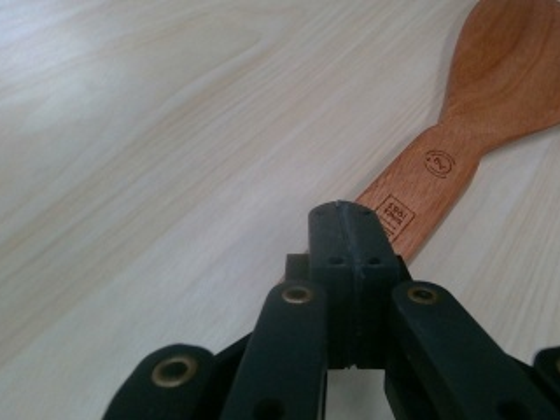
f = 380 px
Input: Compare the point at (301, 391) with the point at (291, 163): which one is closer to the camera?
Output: The point at (301, 391).
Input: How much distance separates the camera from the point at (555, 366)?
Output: Around 5.4 centimetres.
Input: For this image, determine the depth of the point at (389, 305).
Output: Around 7.4 centimetres.
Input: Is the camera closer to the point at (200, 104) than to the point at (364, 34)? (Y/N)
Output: Y.
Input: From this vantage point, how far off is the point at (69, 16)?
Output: Around 16.0 centimetres.
